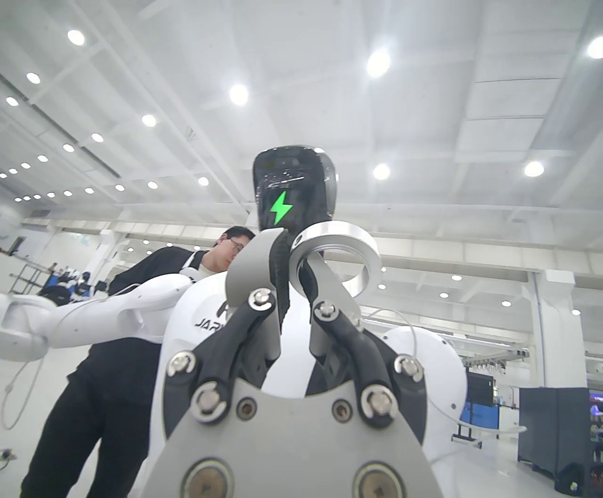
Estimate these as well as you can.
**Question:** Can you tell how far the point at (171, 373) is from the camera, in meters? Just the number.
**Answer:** 0.07

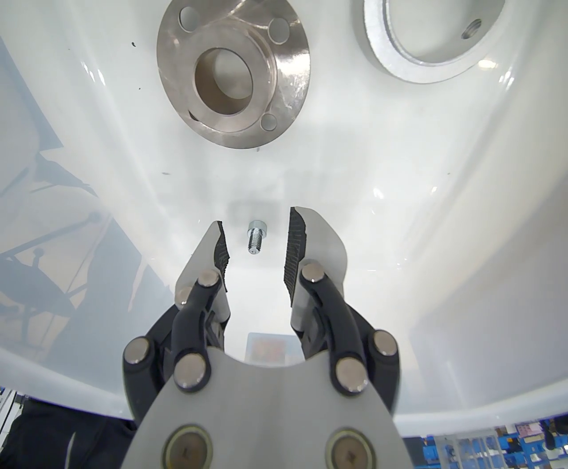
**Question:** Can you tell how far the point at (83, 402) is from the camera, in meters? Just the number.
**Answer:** 0.08

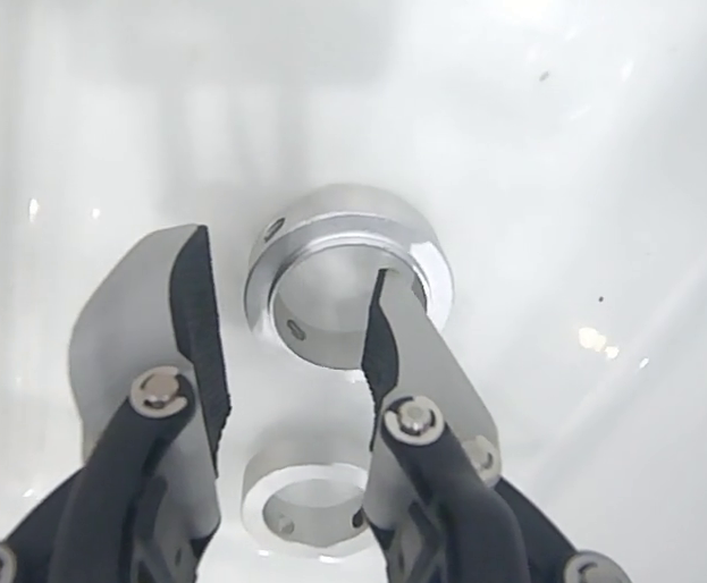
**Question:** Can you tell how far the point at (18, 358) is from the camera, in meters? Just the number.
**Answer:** 0.14

